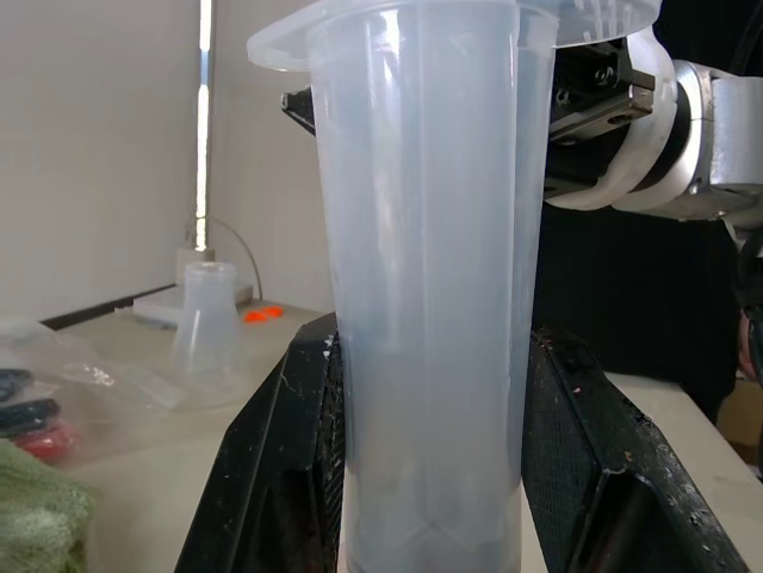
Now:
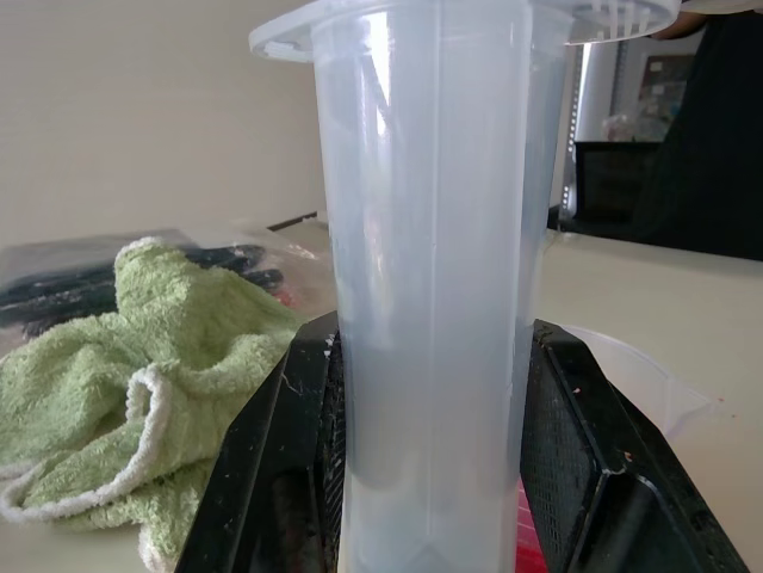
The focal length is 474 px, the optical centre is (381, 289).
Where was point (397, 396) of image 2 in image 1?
moved
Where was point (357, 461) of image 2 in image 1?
moved
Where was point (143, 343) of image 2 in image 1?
out of view
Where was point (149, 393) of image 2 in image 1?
out of view
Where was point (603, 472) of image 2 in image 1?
on the gripper
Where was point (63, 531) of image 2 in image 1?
out of view
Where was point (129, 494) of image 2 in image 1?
out of view
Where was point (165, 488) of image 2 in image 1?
out of view
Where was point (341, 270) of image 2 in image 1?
moved
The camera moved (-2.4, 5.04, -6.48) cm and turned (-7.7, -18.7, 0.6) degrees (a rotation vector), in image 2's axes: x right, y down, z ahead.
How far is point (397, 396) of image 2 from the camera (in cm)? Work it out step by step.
In image 1: it moved, so can't triangulate
Depth ≈ 7.5 cm
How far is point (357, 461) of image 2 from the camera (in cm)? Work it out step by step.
In image 1: it moved, so can't triangulate
Depth ≈ 8.3 cm
